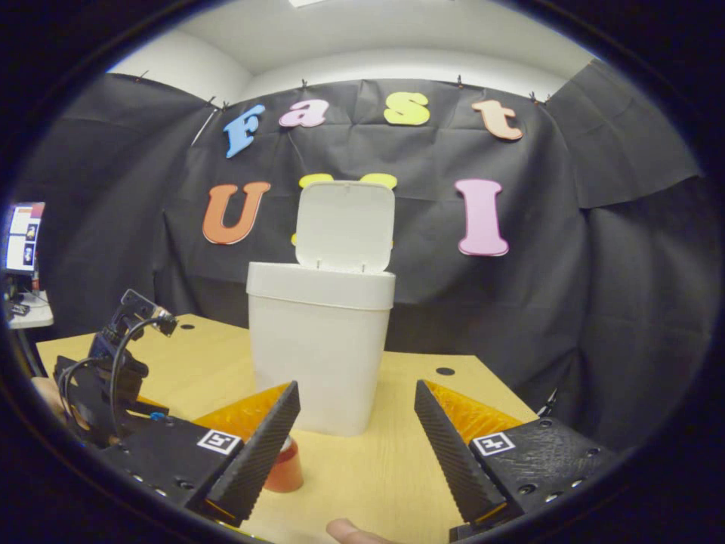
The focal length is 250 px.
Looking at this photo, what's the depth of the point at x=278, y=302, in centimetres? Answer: It's 29.4 cm away.
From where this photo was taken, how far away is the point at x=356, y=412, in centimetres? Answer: That's 30.9 cm.
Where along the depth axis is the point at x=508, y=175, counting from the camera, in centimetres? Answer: It's roughly 66.4 cm from the lens.
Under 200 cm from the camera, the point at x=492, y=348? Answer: Yes.
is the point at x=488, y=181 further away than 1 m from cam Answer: No.
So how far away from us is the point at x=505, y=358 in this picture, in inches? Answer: 26.5 in.
